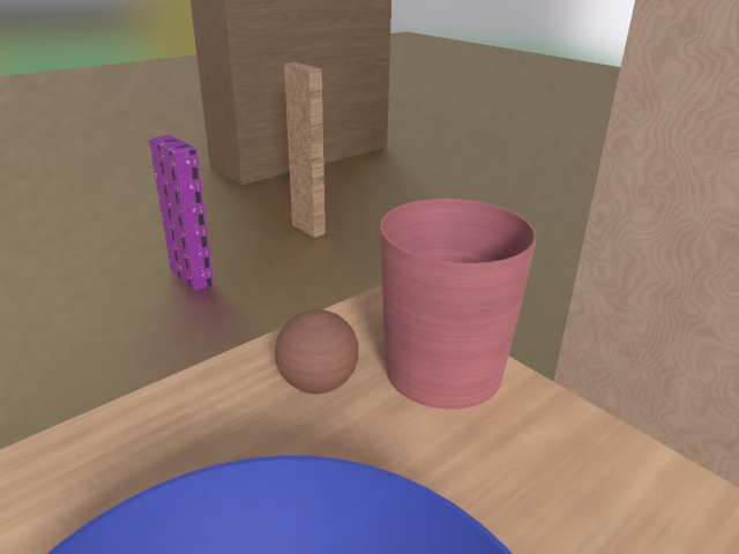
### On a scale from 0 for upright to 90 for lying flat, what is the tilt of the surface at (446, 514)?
18°

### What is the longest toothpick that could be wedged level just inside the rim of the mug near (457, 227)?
2.8 in

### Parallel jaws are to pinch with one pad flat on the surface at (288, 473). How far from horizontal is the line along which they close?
17°

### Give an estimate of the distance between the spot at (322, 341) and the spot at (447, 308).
2.5 in

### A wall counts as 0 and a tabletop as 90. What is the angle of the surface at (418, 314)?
3°

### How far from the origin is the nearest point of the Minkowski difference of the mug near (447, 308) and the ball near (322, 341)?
0.6 in

